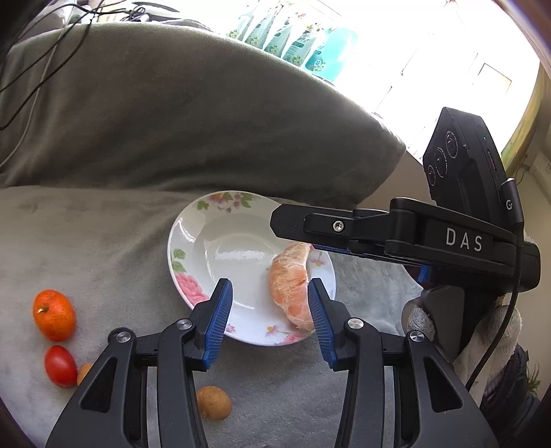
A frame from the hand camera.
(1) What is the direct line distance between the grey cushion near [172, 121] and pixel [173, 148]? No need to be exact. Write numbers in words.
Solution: thirty-seven millimetres
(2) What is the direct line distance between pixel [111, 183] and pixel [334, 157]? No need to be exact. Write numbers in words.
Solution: three hundred forty-two millimetres
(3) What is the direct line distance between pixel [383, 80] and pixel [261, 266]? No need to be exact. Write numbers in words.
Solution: one thousand four hundred seventeen millimetres
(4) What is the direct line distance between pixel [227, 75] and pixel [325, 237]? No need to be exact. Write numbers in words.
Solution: two hundred five millimetres
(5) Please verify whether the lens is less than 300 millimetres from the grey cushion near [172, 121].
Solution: yes
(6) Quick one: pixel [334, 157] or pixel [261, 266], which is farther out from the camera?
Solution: pixel [334, 157]
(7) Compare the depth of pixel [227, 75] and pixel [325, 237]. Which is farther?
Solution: pixel [227, 75]
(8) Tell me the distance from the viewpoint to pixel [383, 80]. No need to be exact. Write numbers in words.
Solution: nine hundred fifty-six millimetres
